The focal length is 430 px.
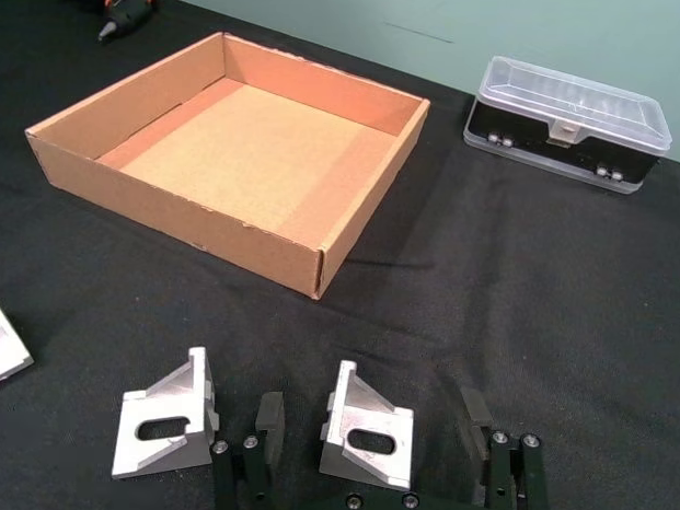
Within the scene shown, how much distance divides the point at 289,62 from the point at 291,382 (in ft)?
0.936

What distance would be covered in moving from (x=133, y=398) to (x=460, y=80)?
705 millimetres

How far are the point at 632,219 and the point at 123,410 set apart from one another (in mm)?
382

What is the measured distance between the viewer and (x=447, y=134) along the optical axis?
39.8cm

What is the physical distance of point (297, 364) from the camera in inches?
8.65

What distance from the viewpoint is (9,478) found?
17.0 centimetres

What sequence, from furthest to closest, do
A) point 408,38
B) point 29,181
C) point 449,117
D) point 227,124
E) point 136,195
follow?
1. point 408,38
2. point 449,117
3. point 227,124
4. point 29,181
5. point 136,195

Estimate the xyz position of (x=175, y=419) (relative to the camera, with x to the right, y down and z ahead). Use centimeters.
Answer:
(-7.3, 7.3, 18.9)

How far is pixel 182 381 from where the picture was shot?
184 mm

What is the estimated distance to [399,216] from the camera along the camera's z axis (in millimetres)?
310

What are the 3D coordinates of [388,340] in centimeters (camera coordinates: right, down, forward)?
(2.6, 4.7, 23.7)

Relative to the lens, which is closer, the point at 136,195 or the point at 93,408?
the point at 93,408

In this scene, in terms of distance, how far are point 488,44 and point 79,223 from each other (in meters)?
0.641

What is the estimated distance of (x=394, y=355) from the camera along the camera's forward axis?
0.231m

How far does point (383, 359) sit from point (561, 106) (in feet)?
0.870

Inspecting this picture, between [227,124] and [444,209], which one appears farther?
[227,124]

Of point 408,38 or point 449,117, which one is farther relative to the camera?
point 408,38

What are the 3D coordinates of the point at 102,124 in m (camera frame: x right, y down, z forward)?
(-0.167, -0.092, 0.300)

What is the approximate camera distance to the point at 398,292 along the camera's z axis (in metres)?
0.262

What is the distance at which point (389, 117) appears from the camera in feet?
1.227

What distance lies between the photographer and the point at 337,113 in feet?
1.279

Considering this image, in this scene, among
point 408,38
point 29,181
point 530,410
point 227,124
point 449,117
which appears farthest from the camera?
point 408,38

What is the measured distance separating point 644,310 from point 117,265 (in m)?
0.331
